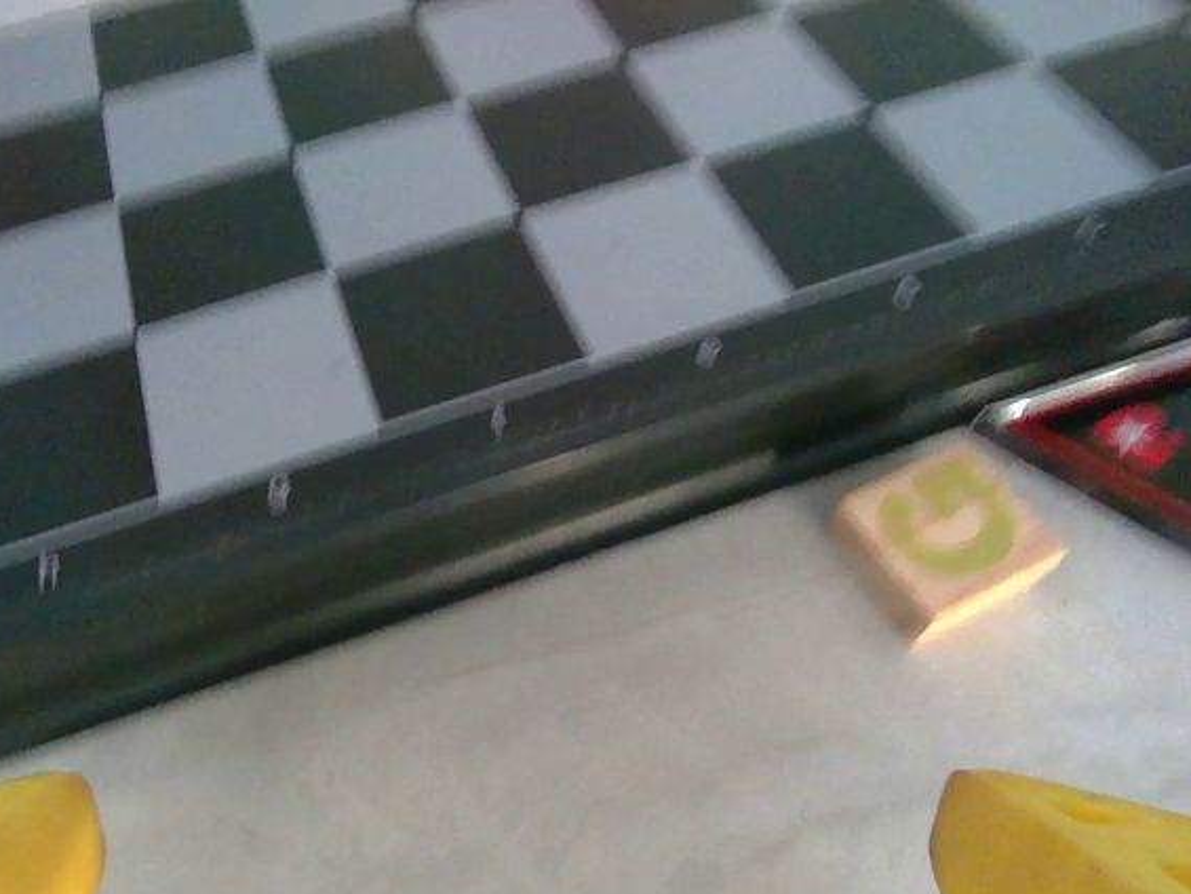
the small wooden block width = 3.2 centimeters
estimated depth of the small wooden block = 15.6 centimeters
